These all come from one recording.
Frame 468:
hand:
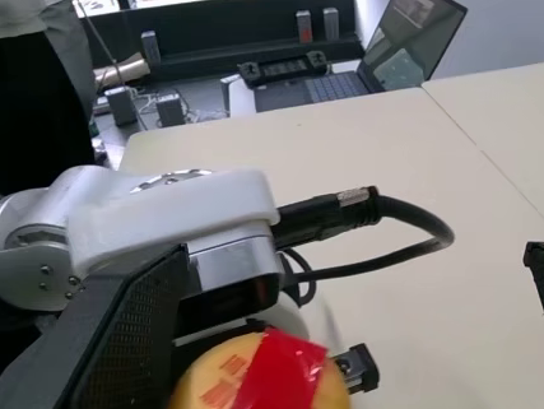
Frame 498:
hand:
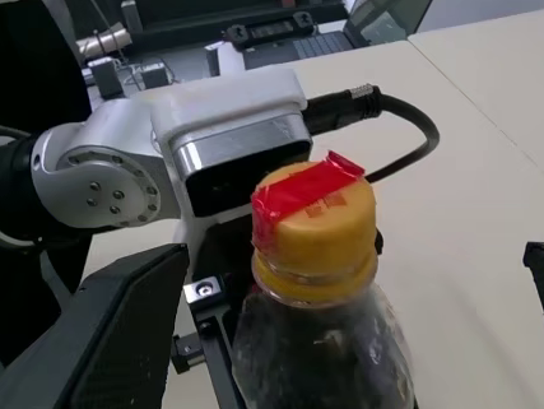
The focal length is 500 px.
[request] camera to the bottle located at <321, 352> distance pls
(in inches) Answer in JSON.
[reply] {"result_in": 4.6}
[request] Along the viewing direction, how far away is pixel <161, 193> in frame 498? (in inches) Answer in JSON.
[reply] {"result_in": 9.8}
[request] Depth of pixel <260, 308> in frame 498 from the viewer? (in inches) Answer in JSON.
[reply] {"result_in": 5.0}
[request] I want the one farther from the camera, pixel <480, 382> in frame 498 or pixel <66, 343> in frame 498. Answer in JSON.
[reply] {"result": "pixel <480, 382> in frame 498"}
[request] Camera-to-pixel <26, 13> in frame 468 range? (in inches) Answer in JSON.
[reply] {"result_in": 26.4}
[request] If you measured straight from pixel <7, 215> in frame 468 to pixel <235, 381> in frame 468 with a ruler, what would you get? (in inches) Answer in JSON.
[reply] {"result_in": 7.3}
